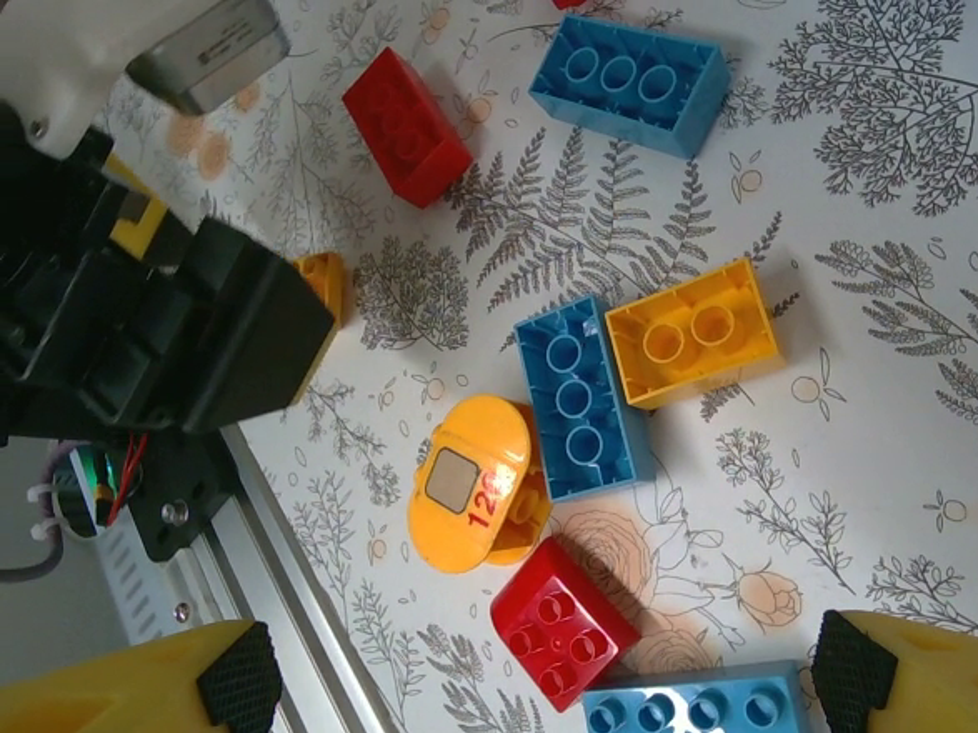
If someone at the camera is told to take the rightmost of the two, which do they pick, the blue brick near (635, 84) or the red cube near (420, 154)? the blue brick
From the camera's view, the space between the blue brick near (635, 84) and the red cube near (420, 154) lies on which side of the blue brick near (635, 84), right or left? left
